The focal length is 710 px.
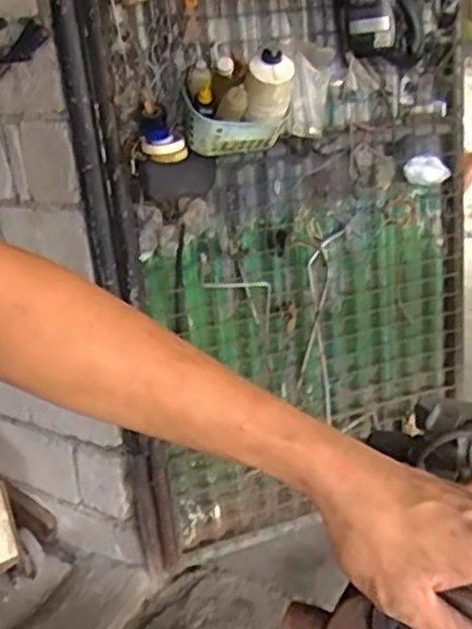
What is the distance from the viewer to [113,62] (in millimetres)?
1398

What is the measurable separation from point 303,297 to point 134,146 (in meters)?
0.567

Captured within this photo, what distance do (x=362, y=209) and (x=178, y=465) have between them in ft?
2.539

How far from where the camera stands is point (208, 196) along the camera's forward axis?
1.591m

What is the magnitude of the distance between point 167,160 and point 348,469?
114.0 centimetres

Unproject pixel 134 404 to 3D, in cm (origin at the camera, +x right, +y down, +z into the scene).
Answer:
(-6.1, 5.2, 43.3)

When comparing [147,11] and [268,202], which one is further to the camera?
[268,202]

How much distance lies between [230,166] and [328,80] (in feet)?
0.969

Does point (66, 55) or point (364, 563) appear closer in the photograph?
point (364, 563)

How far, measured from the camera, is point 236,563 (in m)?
1.907

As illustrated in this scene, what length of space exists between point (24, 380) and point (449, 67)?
4.996 ft

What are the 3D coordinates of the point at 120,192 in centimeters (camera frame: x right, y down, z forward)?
(-25.1, -26.6, 151.7)

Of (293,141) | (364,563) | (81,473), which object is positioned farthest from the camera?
(81,473)

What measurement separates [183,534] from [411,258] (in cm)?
90.4

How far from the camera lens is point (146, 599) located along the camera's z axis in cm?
183.2

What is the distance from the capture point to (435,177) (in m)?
1.724

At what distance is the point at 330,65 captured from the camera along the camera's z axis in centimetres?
155.0

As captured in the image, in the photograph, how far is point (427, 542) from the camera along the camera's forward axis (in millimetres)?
398

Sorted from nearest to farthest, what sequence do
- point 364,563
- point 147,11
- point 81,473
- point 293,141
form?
point 364,563
point 147,11
point 293,141
point 81,473

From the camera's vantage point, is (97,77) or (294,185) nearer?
(97,77)

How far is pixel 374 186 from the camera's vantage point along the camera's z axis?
1.706m

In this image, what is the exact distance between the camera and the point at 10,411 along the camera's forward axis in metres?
1.967

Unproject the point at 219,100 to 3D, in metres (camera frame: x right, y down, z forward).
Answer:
(-0.033, -0.421, 1.362)
